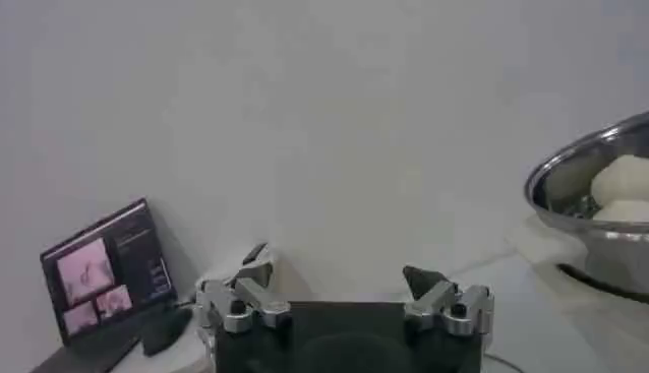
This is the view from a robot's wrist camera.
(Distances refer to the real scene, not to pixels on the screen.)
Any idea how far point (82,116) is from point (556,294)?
39.3 inches
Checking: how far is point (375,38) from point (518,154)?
13.5 inches
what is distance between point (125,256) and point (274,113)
20.5 inches
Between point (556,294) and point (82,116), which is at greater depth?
point (82,116)
